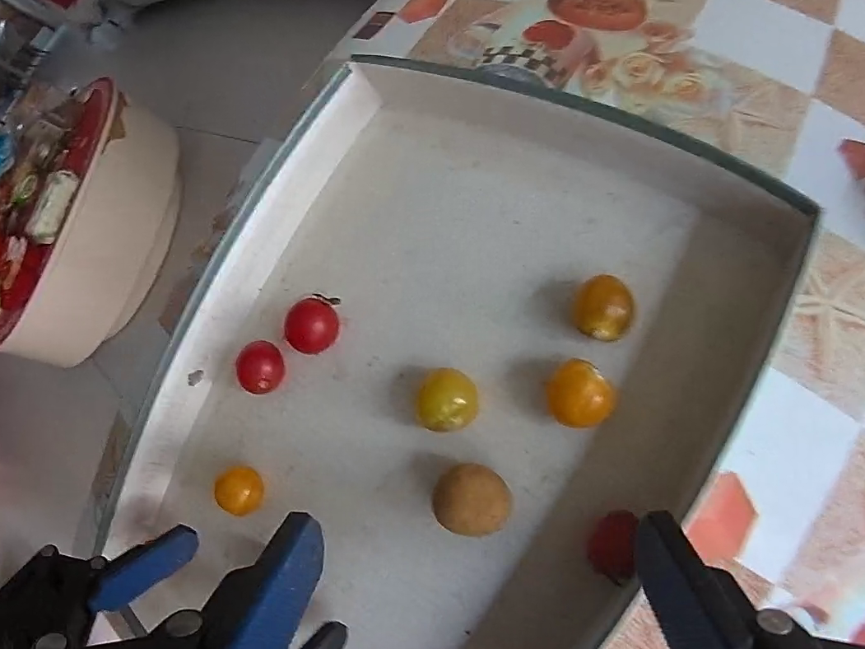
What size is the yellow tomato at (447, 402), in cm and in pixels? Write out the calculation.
True size ≈ 2.1 cm
Opposite edges: (447, 368), (447, 431)
Size in the image = 431 − 368 = 63 px
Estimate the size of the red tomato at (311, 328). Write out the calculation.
True size ≈ 2.3 cm
Opposite edges: (311, 296), (311, 354)
Size in the image = 354 − 296 = 58 px
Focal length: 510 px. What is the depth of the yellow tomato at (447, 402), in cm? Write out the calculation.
Depth = focal length × true size / size in the image = 510 × 2.1 / 63 = 17.0 cm
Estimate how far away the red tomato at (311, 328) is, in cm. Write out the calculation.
Depth = focal length × true size / size in the image = 510 × 2.3 / 58 = 20.2 cm
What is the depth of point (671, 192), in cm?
17.1
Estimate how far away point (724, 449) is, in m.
0.124
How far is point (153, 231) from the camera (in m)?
0.999
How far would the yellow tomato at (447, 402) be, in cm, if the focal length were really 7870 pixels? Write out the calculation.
Depth = focal length × true size / size in the image = 7870 × 2.1 / 63 = 262.3 cm
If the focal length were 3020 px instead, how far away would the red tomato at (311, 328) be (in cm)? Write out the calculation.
Depth = focal length × true size / size in the image = 3020 × 2.3 / 58 = 119.8 cm
